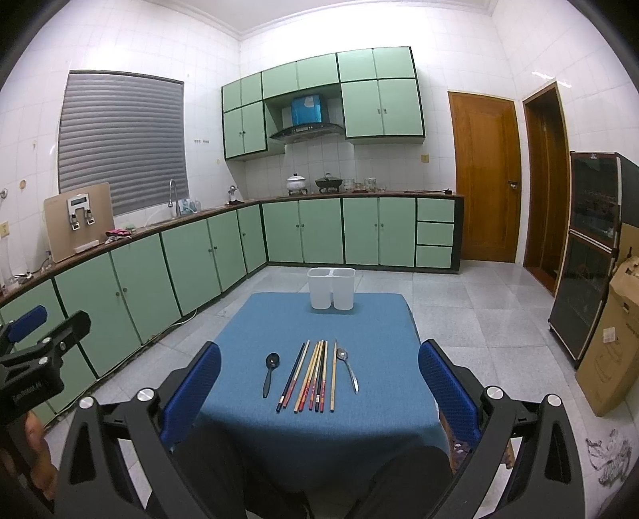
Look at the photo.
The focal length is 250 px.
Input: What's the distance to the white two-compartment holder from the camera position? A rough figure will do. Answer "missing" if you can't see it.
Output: Depth: 0.8 m.
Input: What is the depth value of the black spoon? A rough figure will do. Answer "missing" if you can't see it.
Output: Roughly 0.6 m.
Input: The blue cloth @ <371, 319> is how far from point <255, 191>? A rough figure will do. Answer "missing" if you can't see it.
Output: It's about 3.0 m.
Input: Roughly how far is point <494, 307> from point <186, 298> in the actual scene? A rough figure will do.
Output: My estimate is 2.5 m.
